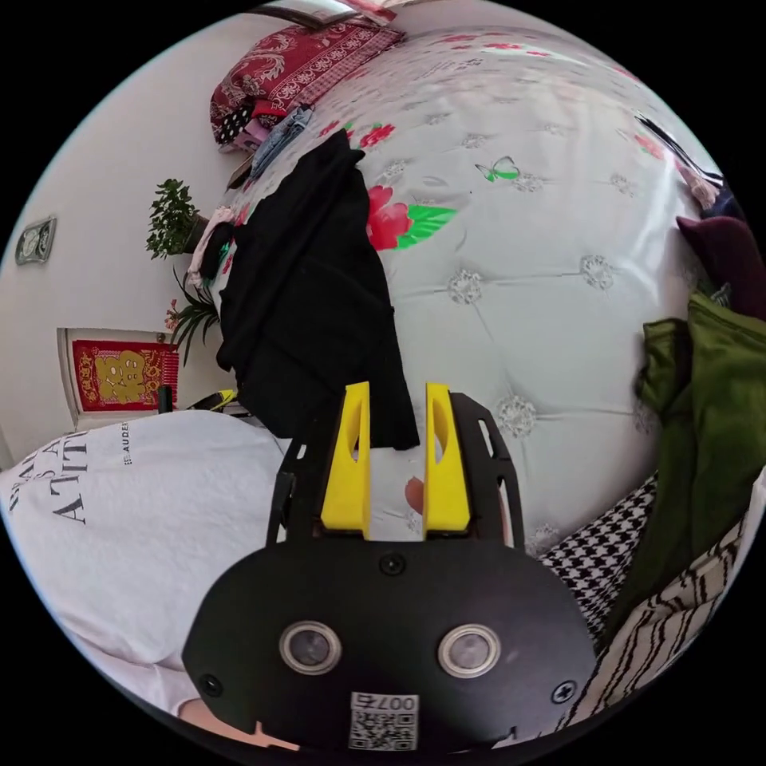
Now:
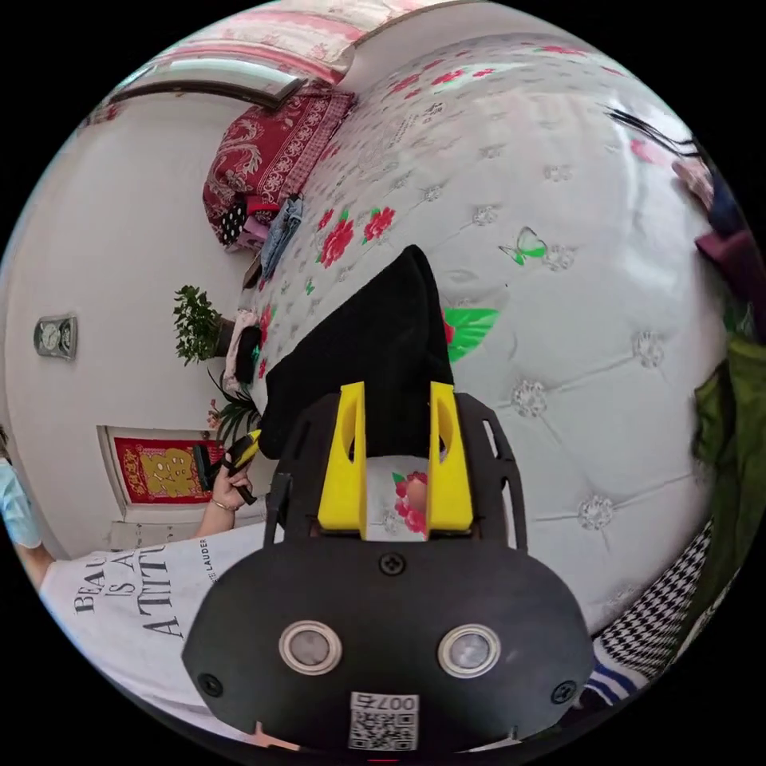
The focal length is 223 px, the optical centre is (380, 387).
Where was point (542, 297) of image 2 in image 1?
[502, 207]
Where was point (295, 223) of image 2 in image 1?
[298, 130]
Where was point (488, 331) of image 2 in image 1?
[442, 226]
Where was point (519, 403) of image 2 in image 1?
[455, 289]
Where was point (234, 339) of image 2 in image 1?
[206, 234]
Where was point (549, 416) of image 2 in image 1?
[481, 306]
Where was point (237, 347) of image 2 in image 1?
[207, 242]
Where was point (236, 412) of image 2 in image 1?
[195, 315]
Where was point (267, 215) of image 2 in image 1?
[272, 119]
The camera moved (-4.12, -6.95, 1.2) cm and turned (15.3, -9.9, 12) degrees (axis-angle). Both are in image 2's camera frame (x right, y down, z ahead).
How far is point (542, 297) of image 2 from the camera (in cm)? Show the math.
Match in image 1: (502, 207)
Lens distortion: too large to triangulate
Depth by eye ≈ 17.2 cm
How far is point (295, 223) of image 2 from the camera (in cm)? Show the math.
Match in image 1: (298, 130)
Lens distortion: too large to triangulate
Depth by eye ≈ 75.0 cm
